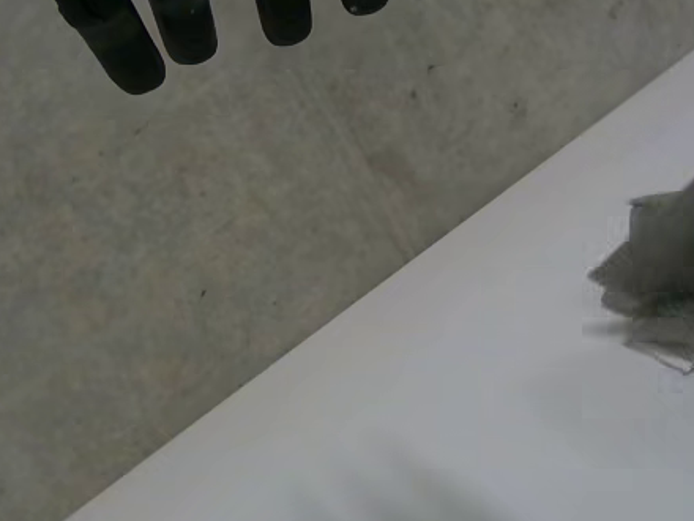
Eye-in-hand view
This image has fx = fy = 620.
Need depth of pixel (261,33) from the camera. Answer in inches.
24.5 in
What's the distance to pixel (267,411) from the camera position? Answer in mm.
542 mm
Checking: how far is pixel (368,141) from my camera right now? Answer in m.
0.668 m
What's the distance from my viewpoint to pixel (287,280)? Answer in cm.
64.5 cm
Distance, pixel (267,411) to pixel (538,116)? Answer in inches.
18.8 in
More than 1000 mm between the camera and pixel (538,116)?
no
